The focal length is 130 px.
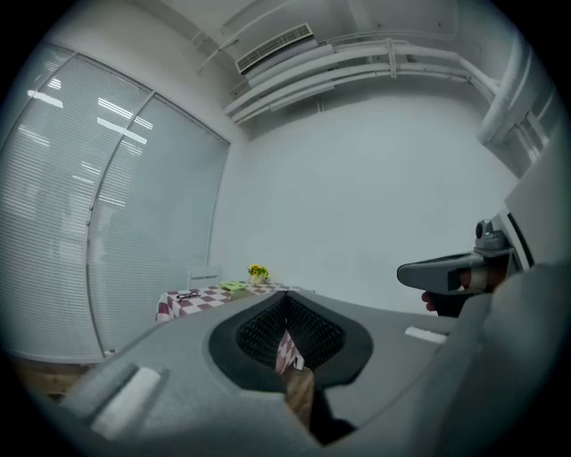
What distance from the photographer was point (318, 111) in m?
1.295

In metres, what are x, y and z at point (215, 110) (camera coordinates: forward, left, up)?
(1.236, 0.865, 1.459)

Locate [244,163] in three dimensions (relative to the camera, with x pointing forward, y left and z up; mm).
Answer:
(1690, 563, 874)

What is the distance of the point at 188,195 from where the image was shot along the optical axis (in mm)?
1109

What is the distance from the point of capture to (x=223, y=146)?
1.435 metres

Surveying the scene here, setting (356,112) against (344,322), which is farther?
(356,112)

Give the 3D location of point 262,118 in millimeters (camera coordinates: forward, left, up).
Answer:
(1779, 360, 1746)

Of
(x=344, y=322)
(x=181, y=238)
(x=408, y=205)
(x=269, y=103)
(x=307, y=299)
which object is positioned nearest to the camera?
(x=344, y=322)

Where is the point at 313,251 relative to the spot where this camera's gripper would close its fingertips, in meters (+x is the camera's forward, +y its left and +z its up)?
(0.920, -0.213, -0.130)

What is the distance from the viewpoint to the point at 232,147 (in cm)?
153.2

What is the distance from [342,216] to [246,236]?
0.954 meters

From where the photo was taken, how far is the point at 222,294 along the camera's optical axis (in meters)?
0.718

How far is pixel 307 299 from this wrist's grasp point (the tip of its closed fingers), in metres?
0.027

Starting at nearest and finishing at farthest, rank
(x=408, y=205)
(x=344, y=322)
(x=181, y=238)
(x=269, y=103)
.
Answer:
(x=344, y=322)
(x=408, y=205)
(x=181, y=238)
(x=269, y=103)

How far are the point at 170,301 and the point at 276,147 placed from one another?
170.2 centimetres

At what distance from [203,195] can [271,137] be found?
3.610 ft

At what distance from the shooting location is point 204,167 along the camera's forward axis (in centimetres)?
124.3

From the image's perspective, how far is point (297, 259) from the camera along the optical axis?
1079 mm

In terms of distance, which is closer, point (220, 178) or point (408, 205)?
point (408, 205)

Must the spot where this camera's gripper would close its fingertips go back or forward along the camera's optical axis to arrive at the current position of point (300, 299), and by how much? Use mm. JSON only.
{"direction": "back", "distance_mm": 25}

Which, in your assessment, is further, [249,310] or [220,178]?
[220,178]

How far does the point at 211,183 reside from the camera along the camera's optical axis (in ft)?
4.368

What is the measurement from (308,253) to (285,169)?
2.898 feet

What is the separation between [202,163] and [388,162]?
5.728 feet

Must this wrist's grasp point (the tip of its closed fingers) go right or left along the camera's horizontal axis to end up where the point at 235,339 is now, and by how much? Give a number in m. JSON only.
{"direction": "left", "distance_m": 0.029}

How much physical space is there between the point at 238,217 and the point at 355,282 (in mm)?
1325

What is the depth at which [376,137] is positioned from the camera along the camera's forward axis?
93.5cm
